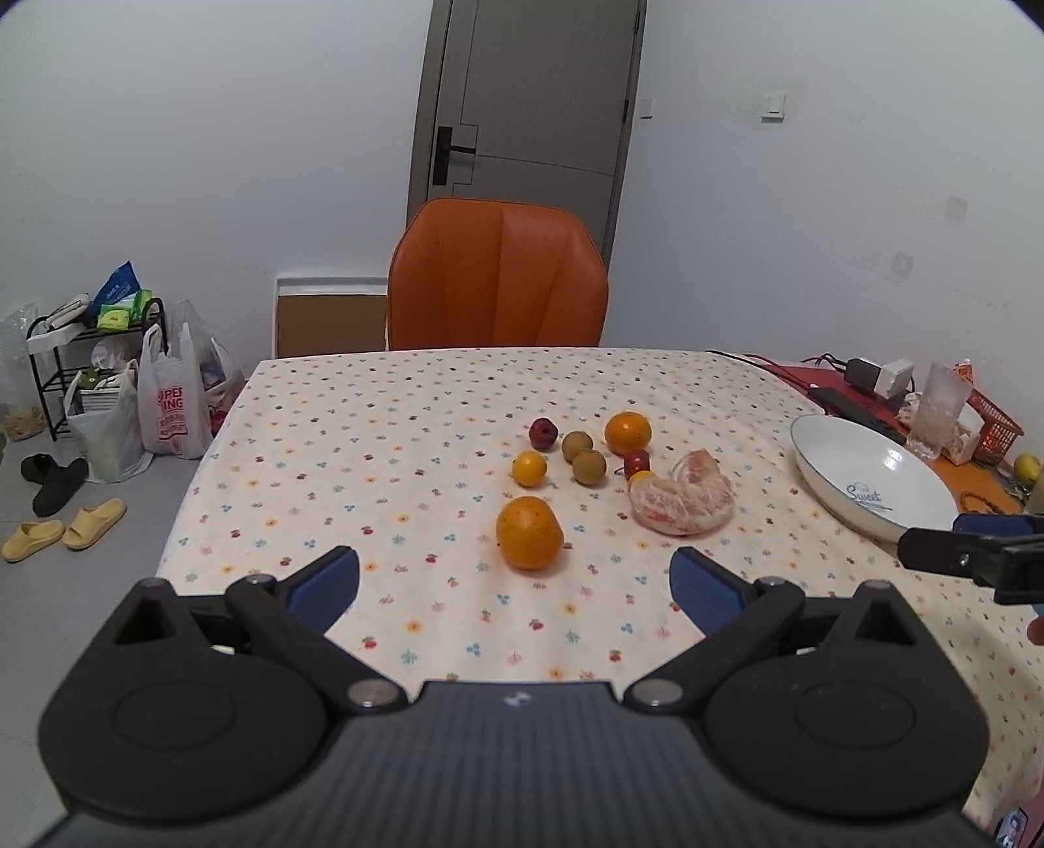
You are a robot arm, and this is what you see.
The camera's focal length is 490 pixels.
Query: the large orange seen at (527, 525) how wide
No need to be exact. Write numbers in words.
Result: four centimetres
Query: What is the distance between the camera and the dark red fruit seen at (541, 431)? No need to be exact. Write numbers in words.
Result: forty-one centimetres
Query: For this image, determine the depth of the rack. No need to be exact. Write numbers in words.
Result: one hundred forty-three centimetres
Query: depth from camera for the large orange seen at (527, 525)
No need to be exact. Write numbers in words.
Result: twenty-seven centimetres
